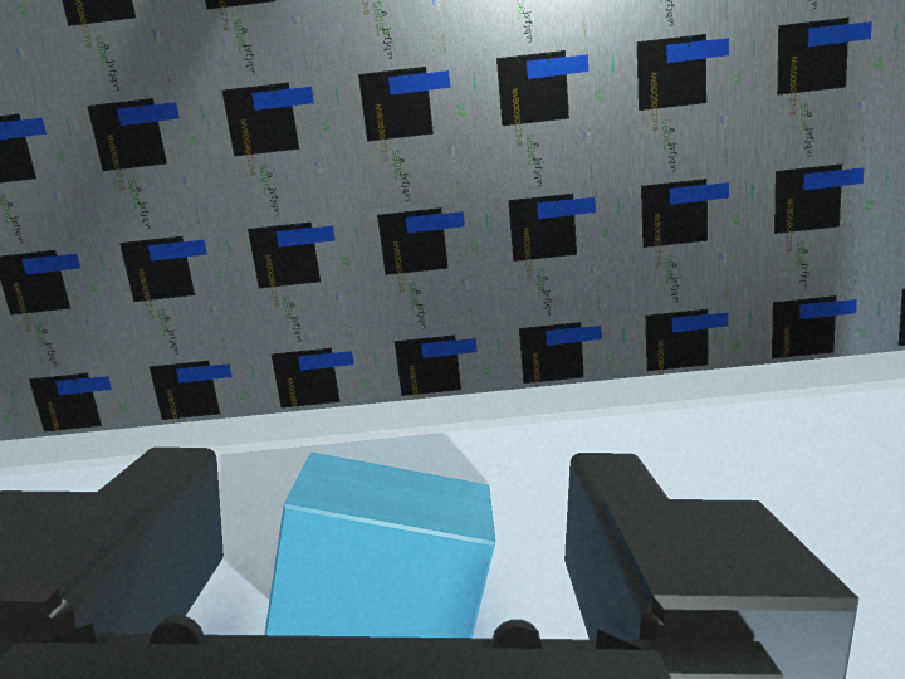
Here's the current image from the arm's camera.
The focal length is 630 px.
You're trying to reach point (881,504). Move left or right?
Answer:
The side of the gripper that point (881,504) is on is the right.
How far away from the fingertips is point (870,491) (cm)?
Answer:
The separation between the fingertips and point (870,491) measures 17.0 centimetres.
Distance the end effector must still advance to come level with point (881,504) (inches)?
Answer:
To be level with point (881,504), the gripper must still advance 3.2 inches.
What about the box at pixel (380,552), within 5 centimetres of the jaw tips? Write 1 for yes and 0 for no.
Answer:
0
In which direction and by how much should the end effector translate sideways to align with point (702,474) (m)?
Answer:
Lining my fingers up with point (702,474) takes a sideways move of 0.090 metres right.
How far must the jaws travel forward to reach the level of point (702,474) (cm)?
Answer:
Depth-wise, along the approach, point (702,474) lies in front of the fingers by 8.1 centimetres.
